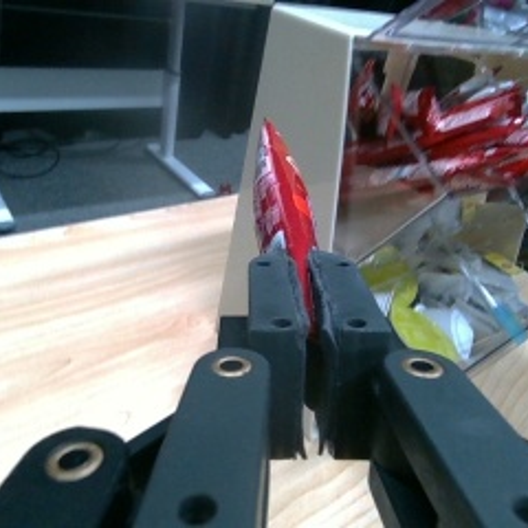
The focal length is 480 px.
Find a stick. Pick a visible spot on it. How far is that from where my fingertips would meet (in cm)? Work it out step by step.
Where the fingertips would meet: pixel (291, 296), depth: about 11.4 cm
Stick: pixel (284, 207), depth: about 13.2 cm
Ahead = object depth - fingertip depth = 13.2 - 11.4 = 1.8 cm
Right of the fingertips: about 0.0 cm
Down from the fingertips: about -2.3 cm
Straight-line distance = sqrt(ahead^2 + right^2 + down^2) = sqrt(1.8^2 + 0.0^2 + (-2.3)^2) = 2.9 cm
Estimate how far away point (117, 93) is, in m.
1.872
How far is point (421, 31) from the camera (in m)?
0.240
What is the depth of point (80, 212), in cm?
168.1
